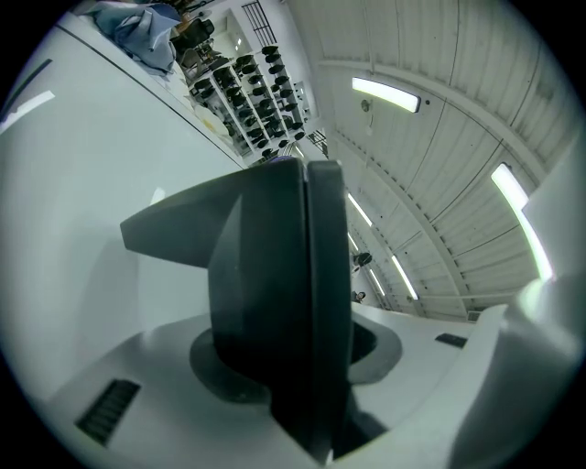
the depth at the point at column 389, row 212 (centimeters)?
Approximately 312.7 centimeters.
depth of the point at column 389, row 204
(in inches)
The depth is 117.5 inches.
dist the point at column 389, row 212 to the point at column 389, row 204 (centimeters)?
approx 23.4 centimeters
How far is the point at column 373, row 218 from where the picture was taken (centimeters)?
415.4 centimeters or so.
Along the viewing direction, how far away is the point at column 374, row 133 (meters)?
Its depth is about 2.201 meters.
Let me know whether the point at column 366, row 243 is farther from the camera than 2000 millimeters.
yes
